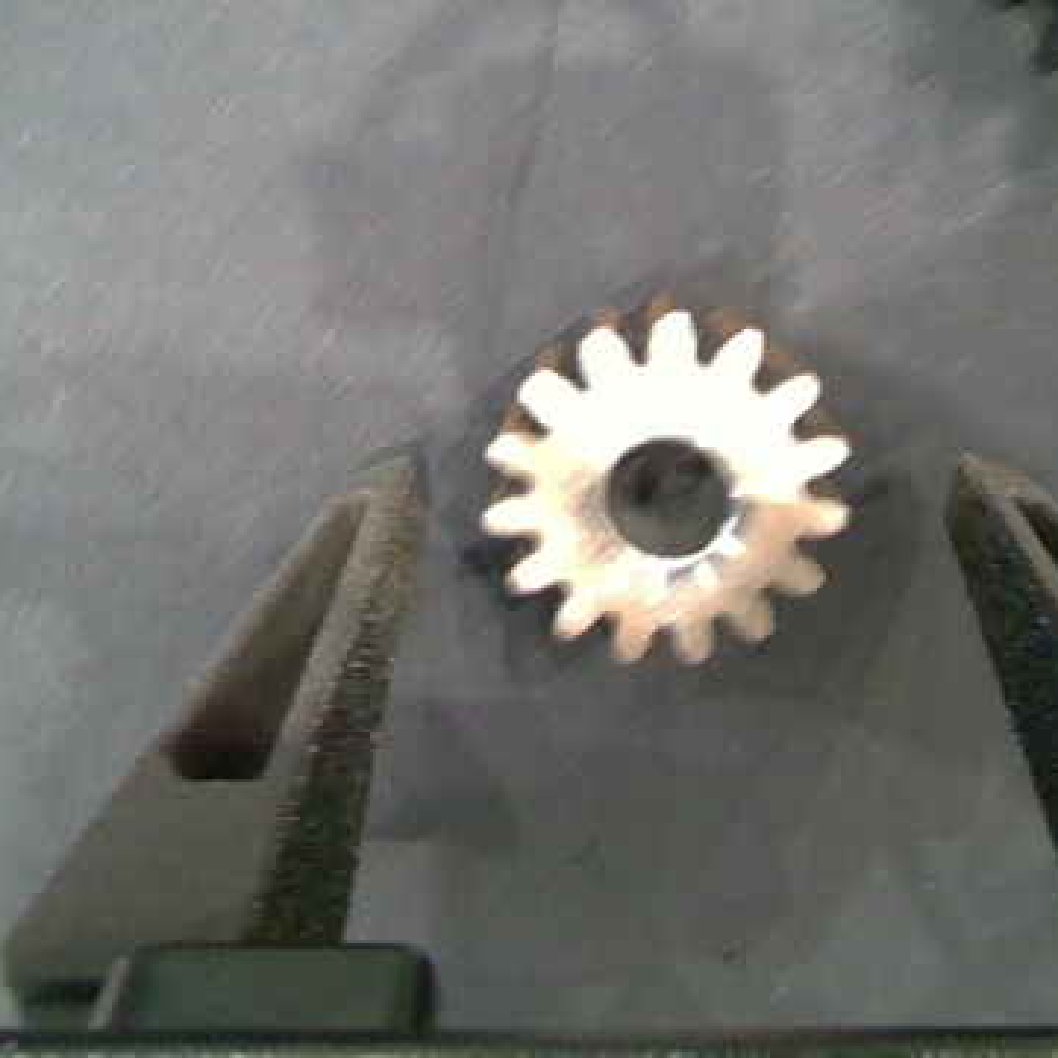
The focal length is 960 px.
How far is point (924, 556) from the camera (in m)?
0.138
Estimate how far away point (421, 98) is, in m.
0.119
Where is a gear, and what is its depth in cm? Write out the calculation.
Location: (671, 409)
Endpoints: (665, 315), (665, 630)
Span in pixels = 630 − 315 = 315 px
Physical span ≈ 3.7 cm
Depth = focal length × physical span / span in pixels = 960 × 3.7 / 315 = 11.3 cm
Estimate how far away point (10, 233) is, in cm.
12.4
